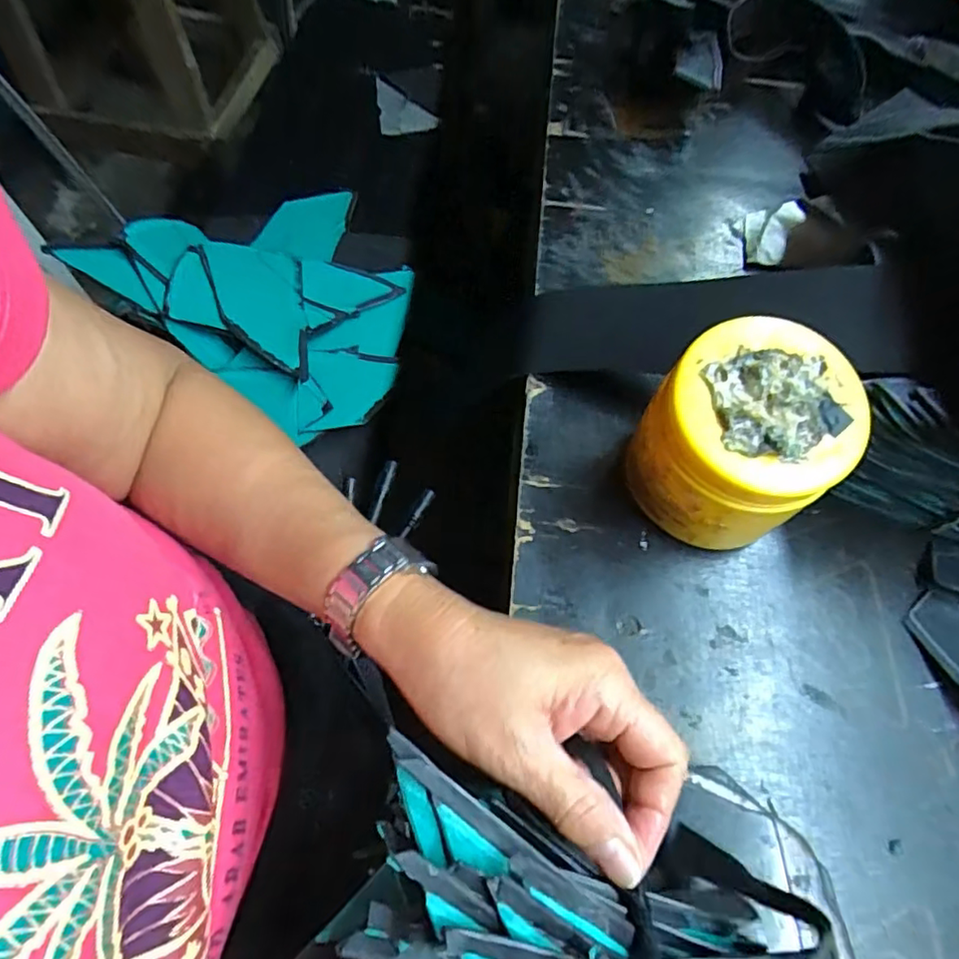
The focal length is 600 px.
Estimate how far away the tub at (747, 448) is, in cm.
32.1
